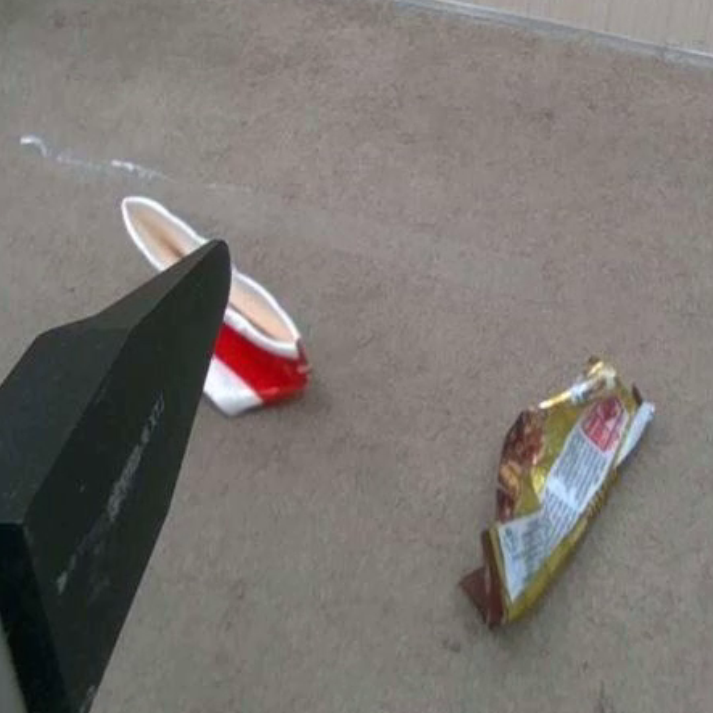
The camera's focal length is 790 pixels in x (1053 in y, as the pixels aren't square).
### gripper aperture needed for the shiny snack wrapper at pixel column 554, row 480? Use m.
about 0.069 meters

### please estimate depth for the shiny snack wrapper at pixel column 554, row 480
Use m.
about 0.523 meters

